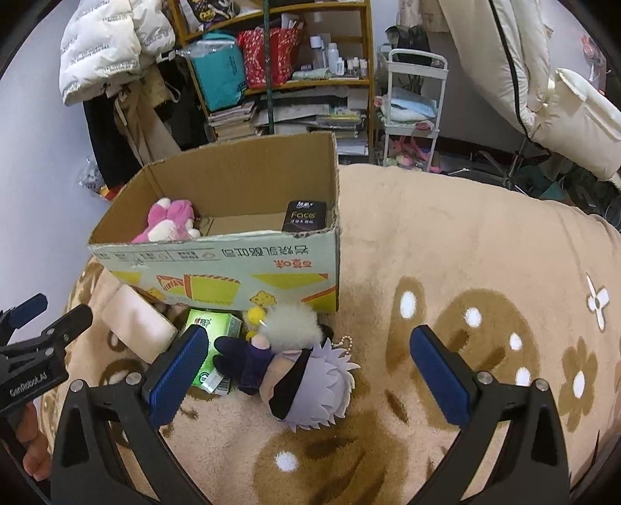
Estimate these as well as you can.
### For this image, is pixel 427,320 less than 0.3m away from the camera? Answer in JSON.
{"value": true}

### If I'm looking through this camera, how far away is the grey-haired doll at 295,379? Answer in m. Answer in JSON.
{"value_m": 0.149}

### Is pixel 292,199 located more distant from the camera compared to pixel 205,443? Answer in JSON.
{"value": true}

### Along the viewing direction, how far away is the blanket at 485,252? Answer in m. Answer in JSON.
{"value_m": 0.240}

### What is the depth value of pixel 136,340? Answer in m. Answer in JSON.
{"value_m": 0.176}

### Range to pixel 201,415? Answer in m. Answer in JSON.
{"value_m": 0.175}

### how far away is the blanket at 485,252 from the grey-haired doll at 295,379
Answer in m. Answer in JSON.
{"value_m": 0.263}

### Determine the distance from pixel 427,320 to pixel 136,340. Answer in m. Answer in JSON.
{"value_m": 0.283}

